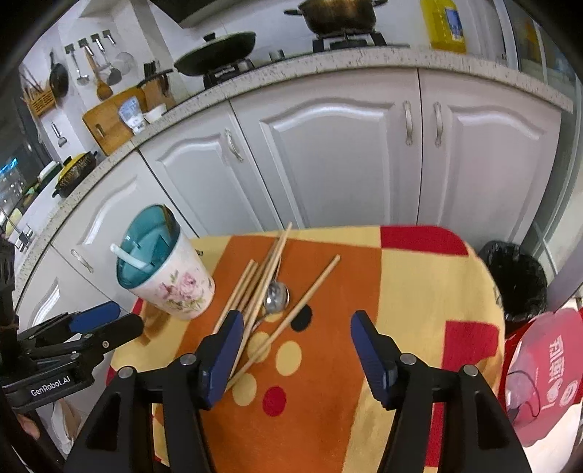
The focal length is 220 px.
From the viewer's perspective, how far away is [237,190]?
69.4 cm

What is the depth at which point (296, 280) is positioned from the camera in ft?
1.00

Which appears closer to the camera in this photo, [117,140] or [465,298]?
[465,298]

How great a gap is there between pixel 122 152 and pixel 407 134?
2.831ft

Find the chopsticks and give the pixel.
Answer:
(261, 280)

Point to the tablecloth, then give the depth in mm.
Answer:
(419, 290), 240 mm

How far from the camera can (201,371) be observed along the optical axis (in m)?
0.07

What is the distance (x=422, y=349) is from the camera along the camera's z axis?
197 millimetres

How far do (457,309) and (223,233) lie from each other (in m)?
0.88

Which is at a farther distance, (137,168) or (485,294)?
(137,168)

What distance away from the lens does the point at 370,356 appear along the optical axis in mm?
84

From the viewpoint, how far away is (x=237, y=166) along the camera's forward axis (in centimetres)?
61.5

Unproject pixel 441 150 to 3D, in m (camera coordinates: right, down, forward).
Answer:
(0.350, -0.255, 0.402)

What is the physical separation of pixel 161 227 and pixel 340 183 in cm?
45.9

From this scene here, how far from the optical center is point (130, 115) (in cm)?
67.3

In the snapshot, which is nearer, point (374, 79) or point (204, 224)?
point (374, 79)

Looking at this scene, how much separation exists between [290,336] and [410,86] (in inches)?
20.15

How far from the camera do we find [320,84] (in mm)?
371

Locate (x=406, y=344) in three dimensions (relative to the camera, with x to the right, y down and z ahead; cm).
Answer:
(12.1, 9.3, 20.7)
